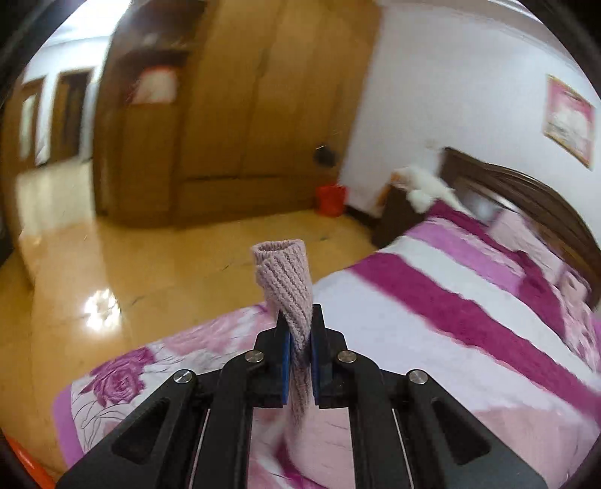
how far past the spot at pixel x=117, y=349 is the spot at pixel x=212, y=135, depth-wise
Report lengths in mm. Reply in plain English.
How much farther the spot at pixel x=212, y=135 is than the spot at pixel x=117, y=349 from the camera: 551 mm.

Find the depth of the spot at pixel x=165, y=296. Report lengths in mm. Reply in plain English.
The estimated depth of the spot at pixel x=165, y=296 from the camera is 864 mm.

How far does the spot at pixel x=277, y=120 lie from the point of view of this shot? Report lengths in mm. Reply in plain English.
The photo places the spot at pixel x=277, y=120 at a depth of 1358 mm.

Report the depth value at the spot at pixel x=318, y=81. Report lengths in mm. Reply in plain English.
The distance from the camera to the spot at pixel x=318, y=81 is 1383 mm.

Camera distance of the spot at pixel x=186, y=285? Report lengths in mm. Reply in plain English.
Seen from the camera, the spot at pixel x=186, y=285 lies at a depth of 955 mm.

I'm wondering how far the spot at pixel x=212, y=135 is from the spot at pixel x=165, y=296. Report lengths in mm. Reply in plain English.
The estimated distance from the spot at pixel x=212, y=135 to the spot at pixel x=165, y=296 is 888 mm.

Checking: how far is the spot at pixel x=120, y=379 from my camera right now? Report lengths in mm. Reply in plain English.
The camera is separated from the spot at pixel x=120, y=379 by 152 mm.

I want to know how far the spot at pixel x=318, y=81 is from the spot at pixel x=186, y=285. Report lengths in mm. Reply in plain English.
The vector from the spot at pixel x=318, y=81 to the spot at pixel x=186, y=285 has a length of 1625 mm.

